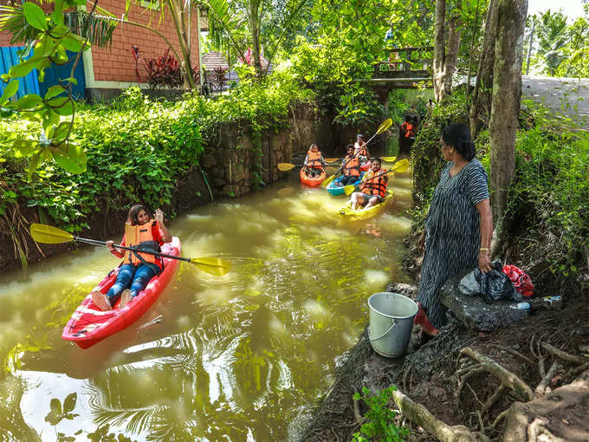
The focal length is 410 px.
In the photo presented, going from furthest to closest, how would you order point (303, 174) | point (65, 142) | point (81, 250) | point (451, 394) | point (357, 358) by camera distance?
point (303, 174)
point (81, 250)
point (357, 358)
point (451, 394)
point (65, 142)

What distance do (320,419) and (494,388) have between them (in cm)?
133

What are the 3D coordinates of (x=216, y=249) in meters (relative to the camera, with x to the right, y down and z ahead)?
(-1.37, 0.50, 7.22)

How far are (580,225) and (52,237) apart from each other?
5405 mm

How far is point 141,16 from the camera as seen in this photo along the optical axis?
509 inches

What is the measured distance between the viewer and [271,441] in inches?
126

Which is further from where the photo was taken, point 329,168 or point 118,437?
point 329,168

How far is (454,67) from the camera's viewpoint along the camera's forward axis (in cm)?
866

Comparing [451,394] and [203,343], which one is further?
[203,343]

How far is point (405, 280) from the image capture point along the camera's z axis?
19.4 feet

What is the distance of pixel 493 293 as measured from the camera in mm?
2971

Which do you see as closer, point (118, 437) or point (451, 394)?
point (451, 394)

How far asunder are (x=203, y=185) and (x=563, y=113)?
287 inches

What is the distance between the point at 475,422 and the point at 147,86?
13294 millimetres

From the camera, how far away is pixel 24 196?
19.8 ft

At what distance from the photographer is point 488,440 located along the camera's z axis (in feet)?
6.34

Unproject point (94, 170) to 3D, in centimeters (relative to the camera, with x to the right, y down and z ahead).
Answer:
(-341, -87, 696)

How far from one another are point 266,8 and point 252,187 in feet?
24.9

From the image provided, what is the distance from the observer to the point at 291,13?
41.6ft

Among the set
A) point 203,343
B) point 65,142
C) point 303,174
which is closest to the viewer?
point 65,142

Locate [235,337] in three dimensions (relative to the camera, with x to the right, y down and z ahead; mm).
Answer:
(-669, 1313, 4594)

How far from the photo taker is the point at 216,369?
405 cm

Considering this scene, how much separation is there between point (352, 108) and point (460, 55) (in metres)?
4.27
